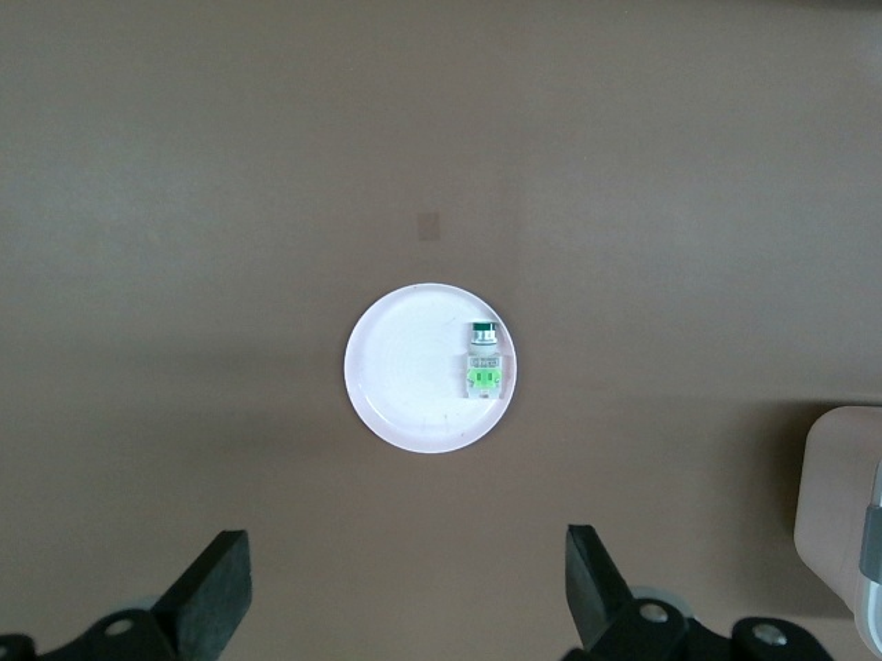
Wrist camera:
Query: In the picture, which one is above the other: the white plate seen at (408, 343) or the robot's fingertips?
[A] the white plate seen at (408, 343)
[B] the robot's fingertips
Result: [A]
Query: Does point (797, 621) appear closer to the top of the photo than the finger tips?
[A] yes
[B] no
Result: [B]
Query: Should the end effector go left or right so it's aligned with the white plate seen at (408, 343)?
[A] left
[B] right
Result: [A]
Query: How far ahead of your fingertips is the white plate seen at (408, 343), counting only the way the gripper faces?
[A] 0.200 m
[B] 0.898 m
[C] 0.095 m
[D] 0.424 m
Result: [D]
